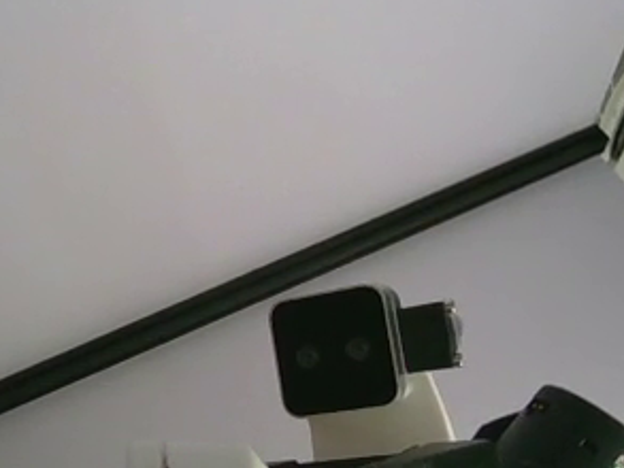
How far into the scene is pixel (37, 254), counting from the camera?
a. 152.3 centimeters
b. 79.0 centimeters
b

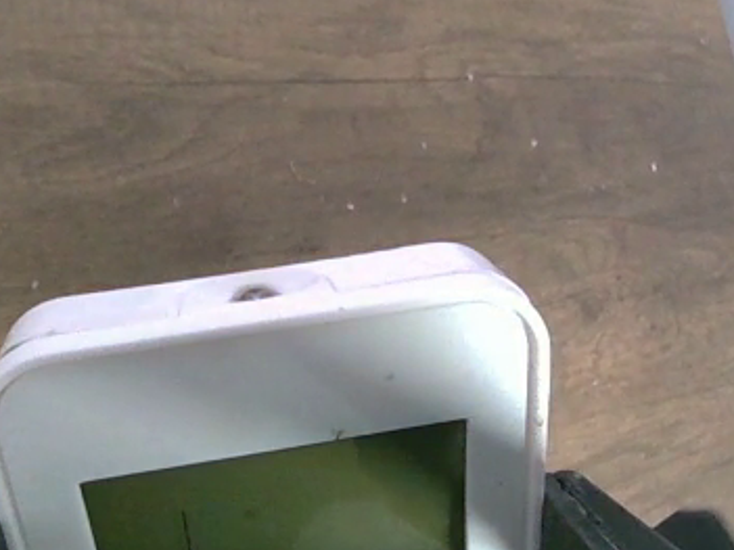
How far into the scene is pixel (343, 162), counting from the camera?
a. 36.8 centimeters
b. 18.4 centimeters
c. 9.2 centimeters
a

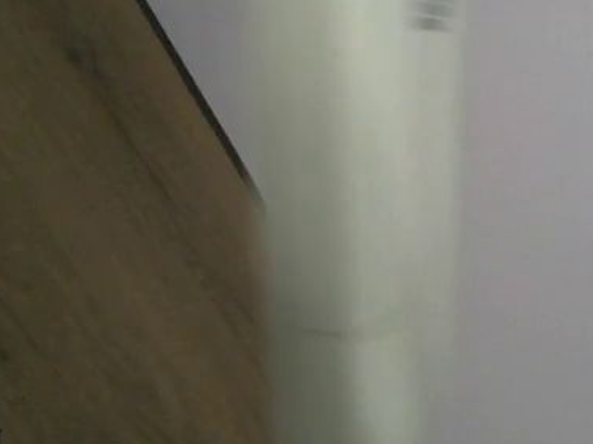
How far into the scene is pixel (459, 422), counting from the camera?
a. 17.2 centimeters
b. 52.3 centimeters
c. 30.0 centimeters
b

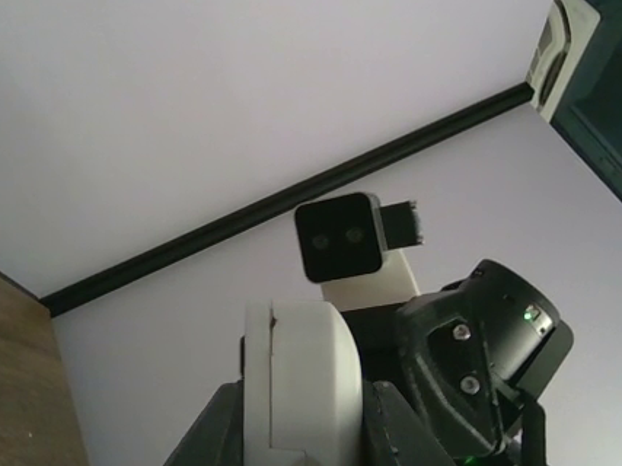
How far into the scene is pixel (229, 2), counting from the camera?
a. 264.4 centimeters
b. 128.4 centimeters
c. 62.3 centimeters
c

